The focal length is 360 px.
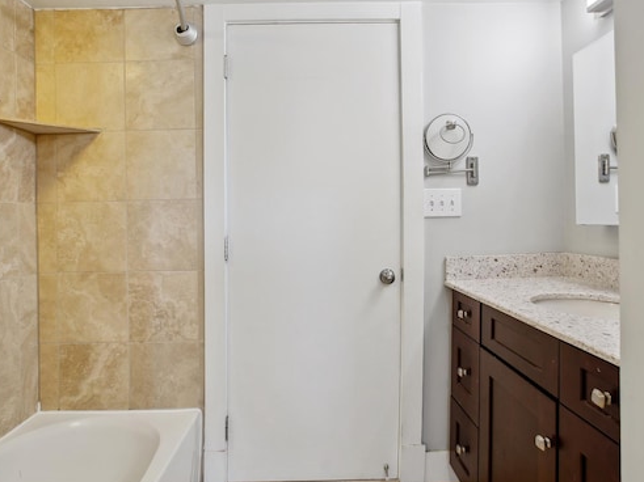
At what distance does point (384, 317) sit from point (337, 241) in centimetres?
40

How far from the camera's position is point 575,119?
1.54m

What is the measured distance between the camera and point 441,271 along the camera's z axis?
1632 millimetres

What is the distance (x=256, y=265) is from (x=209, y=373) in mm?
516

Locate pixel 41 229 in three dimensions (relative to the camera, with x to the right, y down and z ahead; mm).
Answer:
(-1235, -51, 1550)

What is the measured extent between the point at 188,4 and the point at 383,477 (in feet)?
7.41

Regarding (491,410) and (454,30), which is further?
(454,30)

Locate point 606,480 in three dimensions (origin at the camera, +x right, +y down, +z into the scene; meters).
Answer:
(0.60, 0.51, 0.79)

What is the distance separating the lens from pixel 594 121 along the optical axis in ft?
4.72

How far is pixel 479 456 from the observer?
136cm

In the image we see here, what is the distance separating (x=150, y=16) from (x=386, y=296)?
1.62 m

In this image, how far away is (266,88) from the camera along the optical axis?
5.07 feet

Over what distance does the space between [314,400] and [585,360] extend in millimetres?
1096

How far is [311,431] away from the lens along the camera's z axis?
5.31 ft

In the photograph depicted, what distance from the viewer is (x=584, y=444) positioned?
2.80ft

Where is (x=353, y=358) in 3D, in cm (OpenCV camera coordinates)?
(14, 52, 161)

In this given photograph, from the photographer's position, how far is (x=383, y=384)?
1.62m

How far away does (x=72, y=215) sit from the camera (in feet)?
5.07

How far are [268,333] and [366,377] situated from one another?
0.48 m

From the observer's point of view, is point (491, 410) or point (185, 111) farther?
point (185, 111)
